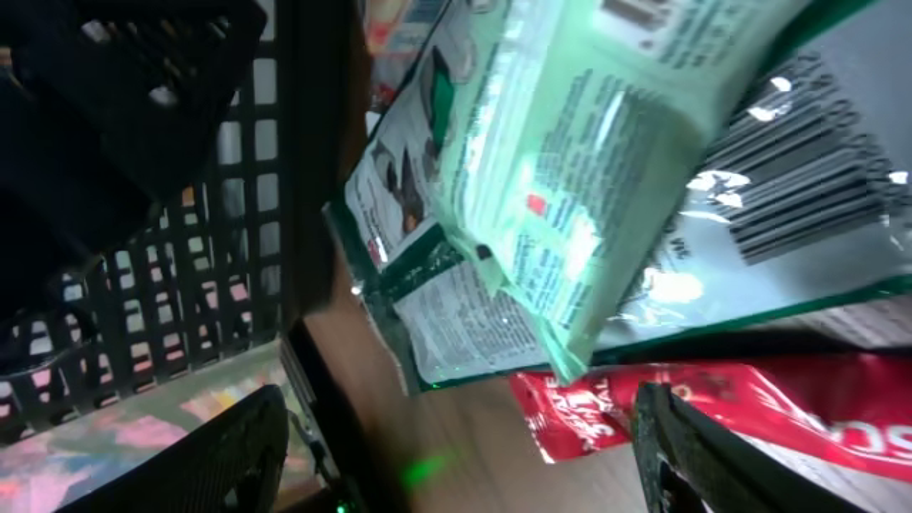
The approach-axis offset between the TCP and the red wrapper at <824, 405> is 0.5 in.
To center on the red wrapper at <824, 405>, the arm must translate right.
